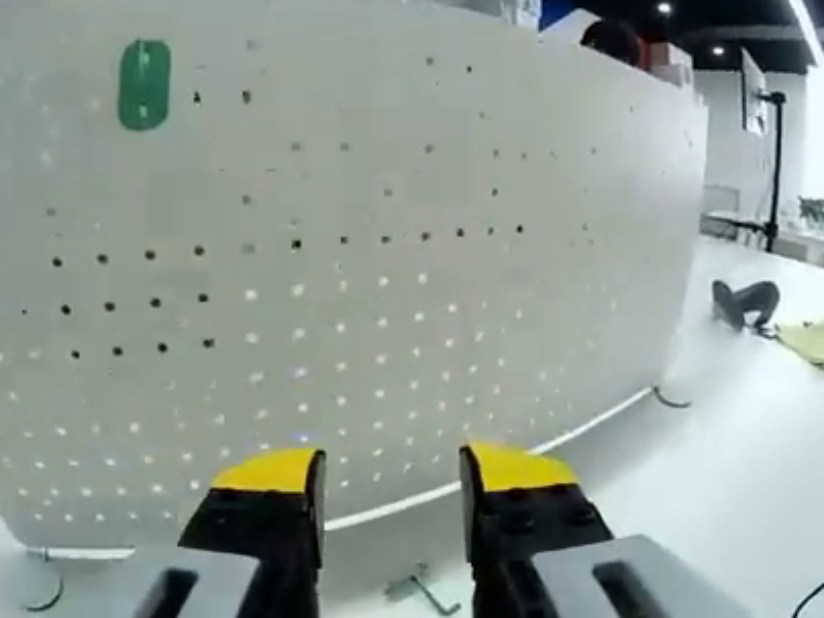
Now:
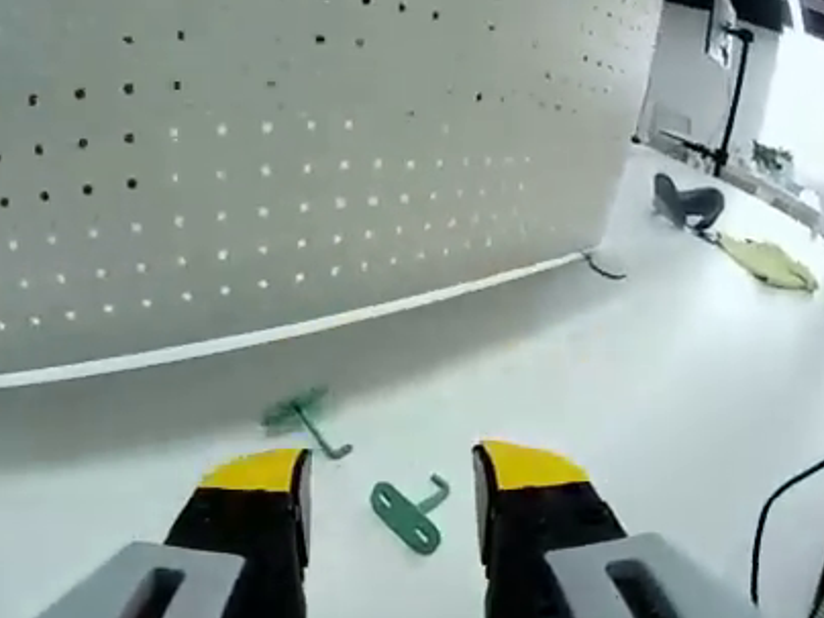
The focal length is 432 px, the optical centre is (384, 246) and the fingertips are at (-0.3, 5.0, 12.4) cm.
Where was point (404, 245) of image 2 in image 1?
[476, 411]
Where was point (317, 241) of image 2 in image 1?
[393, 420]
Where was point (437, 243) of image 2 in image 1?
[507, 404]
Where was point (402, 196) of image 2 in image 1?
[471, 368]
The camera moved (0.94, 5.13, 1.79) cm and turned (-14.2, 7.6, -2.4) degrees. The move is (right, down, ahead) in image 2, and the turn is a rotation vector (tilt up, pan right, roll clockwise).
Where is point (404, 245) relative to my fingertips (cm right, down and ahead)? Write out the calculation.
Match in image 1: (476, 411)
Lens distortion: too large to triangulate
Depth by eye: about 32.8 cm
Right of the camera = (x - centre x) * depth / focal length = (404 - 384) * 32.8 / 432 = 1.5 cm
Down from the camera = (y - centre y) * depth / focal length = (245 - 246) * 32.8 / 432 = -0.1 cm
Offset = (right, down, depth) - fingertips = (1.5, -0.1, 32.8) - (-0.3, 5.0, 12.4) = (1.8, -5.1, 20.4) cm
Would closing now pinch that exact spot? no
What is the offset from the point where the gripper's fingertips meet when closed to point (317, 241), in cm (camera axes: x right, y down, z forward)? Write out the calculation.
Match in image 1: (393, 420)
Lens distortion: too large to triangulate
Depth by eye: about 28.4 cm
Right of the camera = (x - centre x) * depth / focal length = (317 - 384) * 28.4 / 432 = -4.4 cm
Down from the camera = (y - centre y) * depth / focal length = (241 - 246) * 28.4 / 432 = -0.3 cm
Offset = (right, down, depth) - fingertips = (-4.4, -0.3, 28.4) - (-0.3, 5.0, 12.4) = (-4.1, -5.3, 16.0) cm
Would closing now pinch that exact spot? no
